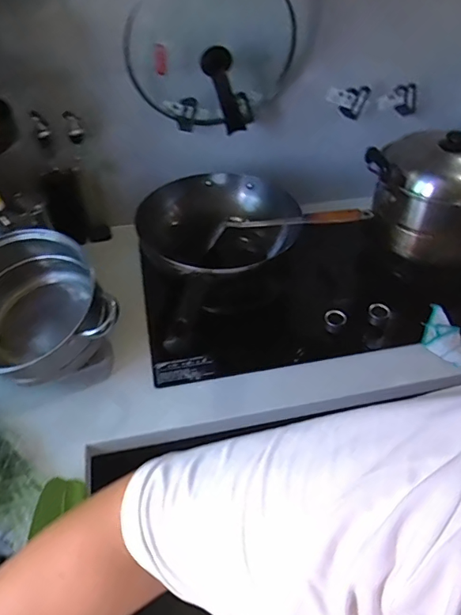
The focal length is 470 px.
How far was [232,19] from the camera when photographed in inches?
34.49

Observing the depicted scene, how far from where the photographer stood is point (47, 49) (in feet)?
2.85

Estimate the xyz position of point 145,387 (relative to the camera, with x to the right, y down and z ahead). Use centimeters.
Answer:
(-14.6, 13.7, 80.9)

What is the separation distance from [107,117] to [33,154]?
6.77 inches

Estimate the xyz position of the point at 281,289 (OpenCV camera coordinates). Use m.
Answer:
(0.106, -0.038, 0.983)

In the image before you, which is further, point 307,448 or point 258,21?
point 258,21

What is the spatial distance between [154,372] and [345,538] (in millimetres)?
657

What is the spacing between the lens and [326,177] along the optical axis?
118.3cm

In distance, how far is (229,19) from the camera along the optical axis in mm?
880

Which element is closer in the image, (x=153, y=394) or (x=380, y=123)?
(x=153, y=394)

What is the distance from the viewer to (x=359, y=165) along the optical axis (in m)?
1.10

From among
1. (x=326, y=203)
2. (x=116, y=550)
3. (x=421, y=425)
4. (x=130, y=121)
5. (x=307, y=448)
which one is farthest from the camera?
(x=326, y=203)

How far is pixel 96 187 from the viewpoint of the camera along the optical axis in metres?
1.06

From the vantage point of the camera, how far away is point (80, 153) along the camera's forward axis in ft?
3.29

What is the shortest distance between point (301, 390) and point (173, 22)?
2.419 ft

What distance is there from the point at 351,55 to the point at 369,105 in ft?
0.57

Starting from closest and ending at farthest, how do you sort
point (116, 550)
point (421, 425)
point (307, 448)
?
1. point (421, 425)
2. point (307, 448)
3. point (116, 550)

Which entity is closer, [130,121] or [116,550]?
[116,550]

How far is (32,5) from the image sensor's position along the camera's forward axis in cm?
82.3

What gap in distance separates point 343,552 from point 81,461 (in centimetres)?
62.7

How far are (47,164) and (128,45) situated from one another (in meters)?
0.30

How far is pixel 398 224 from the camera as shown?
0.91 m

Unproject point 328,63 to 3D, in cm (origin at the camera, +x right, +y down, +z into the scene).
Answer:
(24.3, -60.3, 117.2)
